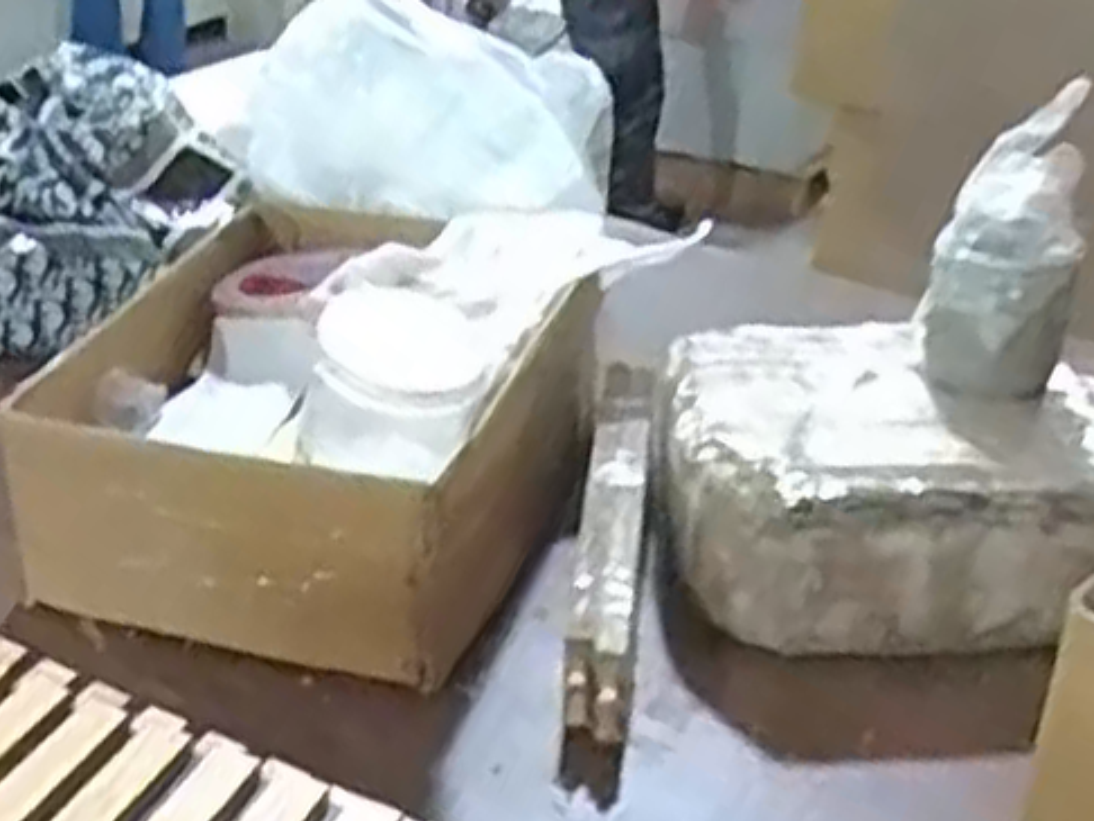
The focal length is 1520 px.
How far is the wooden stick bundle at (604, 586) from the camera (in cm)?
82.7
